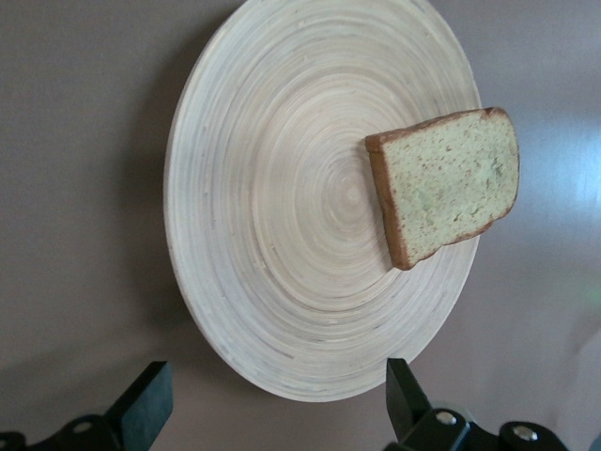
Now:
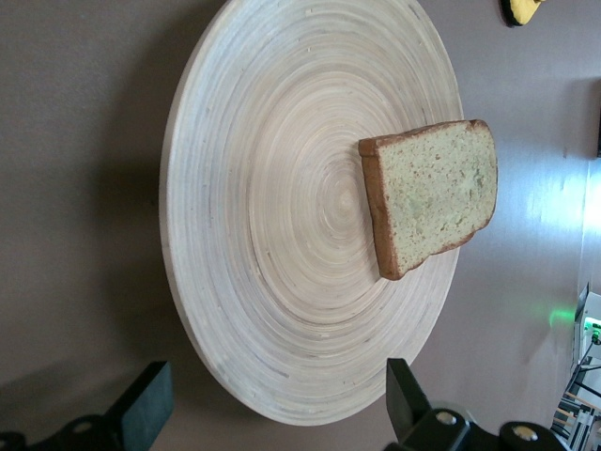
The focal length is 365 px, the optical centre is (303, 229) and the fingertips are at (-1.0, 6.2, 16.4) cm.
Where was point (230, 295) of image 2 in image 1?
[235, 286]
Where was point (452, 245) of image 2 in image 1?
[467, 235]
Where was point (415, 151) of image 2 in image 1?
[423, 145]
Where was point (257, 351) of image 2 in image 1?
[262, 335]
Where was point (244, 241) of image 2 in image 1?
[248, 239]
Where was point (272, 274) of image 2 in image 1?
[278, 267]
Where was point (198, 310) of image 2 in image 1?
[202, 300]
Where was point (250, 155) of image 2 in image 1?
[251, 161]
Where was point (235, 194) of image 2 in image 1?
[237, 197]
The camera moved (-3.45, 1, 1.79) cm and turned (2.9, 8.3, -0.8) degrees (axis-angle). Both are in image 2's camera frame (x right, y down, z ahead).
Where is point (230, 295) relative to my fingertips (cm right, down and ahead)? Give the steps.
In image 1: (235, 286)
Lens distortion: small
With the camera's turn undone = (235, 286) rotated by (-2.9, -8.3, 0.8) degrees = (176, 306)
Shift in x = 176 − 230 = -54 px
Pixels from centre = 176 − 303 = -127 px
Depth = (focal length × move right − pixels from centre × move ahead) ÷ shift = (365 × (-3.45) − (-127) × 1.79) ÷ (-54) = (-1259.25 − (-227.33)) ÷ (-54) = -1031.92 ÷ (-54) = 19.1 cm
Right of the camera = (x − centre x) × depth ÷ focal length = (230 − 303) × 19.1 ÷ 365 = -3.8 cm
Down from the camera = (y − centre y) × depth ÷ focal length = (295 − 229) × 19.1 ÷ 365 = 3.5 cm
Offset = (right, down, depth) − fingertips = (-3.8, 3.5, 19.1) − (-1.0, 6.2, 16.4) = (-2.8, -2.7, 2.7) cm
Would the fingertips close on that exact spot? no
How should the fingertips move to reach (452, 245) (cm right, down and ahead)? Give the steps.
In image 1: (467, 235)
Lens distortion: small
With the camera's turn undone = (467, 235) rotated by (-2.9, -8.3, 0.8) degrees = (407, 255)
Shift in x = 407 − 452 = -45 px
Pixels from centre = 407 − 303 = 104 px
Depth = (focal length × move right − pixels from centre × move ahead) ÷ shift = (365 × (-3.45) − 104 × 1.79) ÷ (-45) = (-1259.25 − 186.16) ÷ (-45) = -1445.41 ÷ (-45) = 32.1 cm
Right of the camera = (x − centre x) × depth ÷ focal length = (452 − 303) × 32.1 ÷ 365 = 13.1 cm
Down from the camera = (y − centre y) × depth ÷ focal length = (245 − 229) × 32.1 ÷ 365 = 1.4 cm
Offset = (right, down, depth) − fingertips = (13.1, 1.4, 32.1) − (-1.0, 6.2, 16.4) = (14.1, -4.8, 15.7) cm
Would the fingertips close on that exact spot? no
